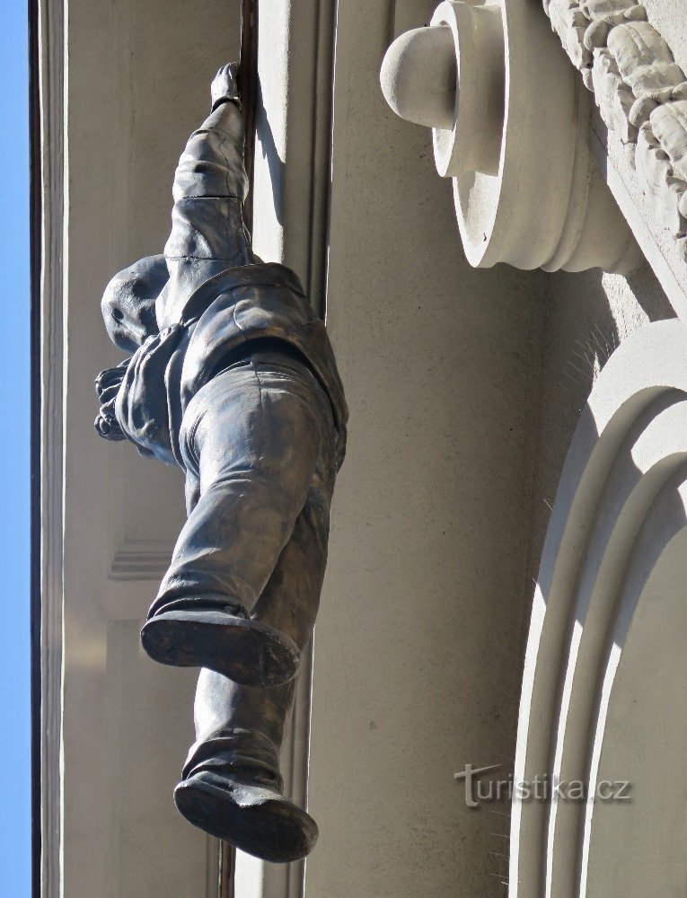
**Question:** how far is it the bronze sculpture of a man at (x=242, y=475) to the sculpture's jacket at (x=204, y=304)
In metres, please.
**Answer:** I'd say 0.764 metres.

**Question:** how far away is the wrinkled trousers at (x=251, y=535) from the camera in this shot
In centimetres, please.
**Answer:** Close to 312.9 centimetres.

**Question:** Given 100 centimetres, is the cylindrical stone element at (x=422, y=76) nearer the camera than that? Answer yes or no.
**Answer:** no

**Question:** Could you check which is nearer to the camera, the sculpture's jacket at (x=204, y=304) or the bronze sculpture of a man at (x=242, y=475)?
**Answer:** That's the bronze sculpture of a man.

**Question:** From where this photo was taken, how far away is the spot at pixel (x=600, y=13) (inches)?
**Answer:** 116.1 inches from the camera.

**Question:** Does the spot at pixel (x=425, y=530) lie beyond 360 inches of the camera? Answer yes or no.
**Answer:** no

